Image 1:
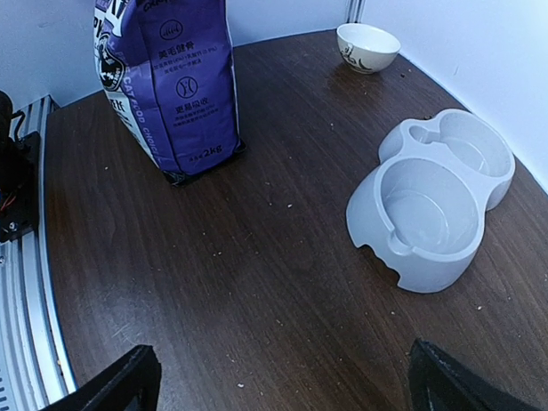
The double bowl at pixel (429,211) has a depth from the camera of 33.5cm.
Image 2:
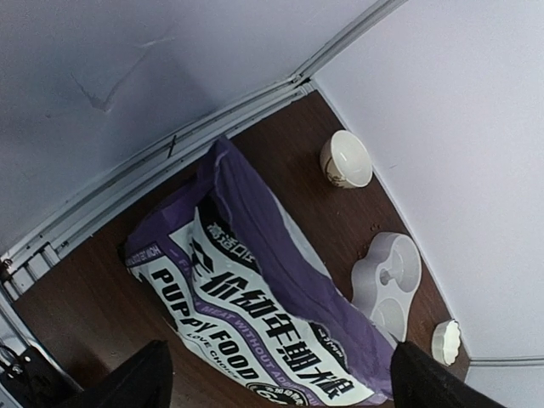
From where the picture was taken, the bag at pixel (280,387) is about 21.4cm away.
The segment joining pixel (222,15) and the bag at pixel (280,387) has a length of 33.5cm.
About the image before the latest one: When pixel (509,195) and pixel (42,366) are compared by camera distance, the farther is pixel (509,195).
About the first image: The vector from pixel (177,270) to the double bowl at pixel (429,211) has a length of 29.7cm.
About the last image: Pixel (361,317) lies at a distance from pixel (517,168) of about 58.6cm.
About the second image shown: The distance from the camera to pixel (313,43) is 48.7cm.
